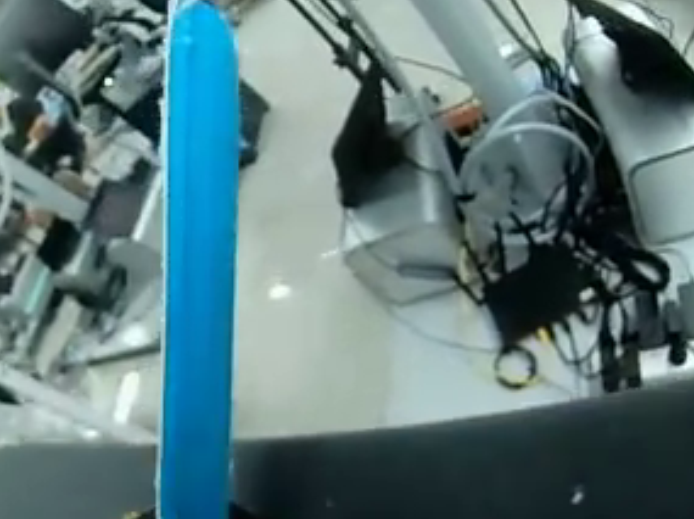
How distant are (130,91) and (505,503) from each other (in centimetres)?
219.4

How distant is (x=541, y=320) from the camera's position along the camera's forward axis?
2.958 ft

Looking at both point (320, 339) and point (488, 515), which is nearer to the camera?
point (488, 515)

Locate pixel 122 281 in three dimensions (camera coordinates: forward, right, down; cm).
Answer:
(213.9, -98.9, 8.7)

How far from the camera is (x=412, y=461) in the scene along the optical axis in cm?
21.6

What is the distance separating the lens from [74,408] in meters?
1.237

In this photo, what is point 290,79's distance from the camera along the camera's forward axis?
2.430m

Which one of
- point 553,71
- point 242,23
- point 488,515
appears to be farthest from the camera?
point 242,23

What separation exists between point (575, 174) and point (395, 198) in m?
0.358

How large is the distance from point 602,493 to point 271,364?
1.306m

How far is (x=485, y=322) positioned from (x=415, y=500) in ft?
2.722

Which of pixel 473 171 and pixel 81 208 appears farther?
pixel 81 208

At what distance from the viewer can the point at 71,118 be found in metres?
1.873

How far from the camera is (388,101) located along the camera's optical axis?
119.6cm

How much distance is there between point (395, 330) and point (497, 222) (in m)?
0.352

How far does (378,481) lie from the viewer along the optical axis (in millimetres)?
219

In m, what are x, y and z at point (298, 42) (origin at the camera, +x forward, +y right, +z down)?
(2.651, -0.201, -1.184)

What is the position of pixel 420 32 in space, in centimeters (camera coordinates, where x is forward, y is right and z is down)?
(189.6, 33.5, -88.3)

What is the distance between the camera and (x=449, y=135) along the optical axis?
3.670 feet

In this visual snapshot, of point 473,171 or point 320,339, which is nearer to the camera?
point 473,171

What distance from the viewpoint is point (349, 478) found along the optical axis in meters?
0.229

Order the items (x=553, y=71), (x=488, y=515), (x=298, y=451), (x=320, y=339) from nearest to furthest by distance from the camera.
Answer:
(x=488, y=515) < (x=298, y=451) < (x=553, y=71) < (x=320, y=339)

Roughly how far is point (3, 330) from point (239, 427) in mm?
2346
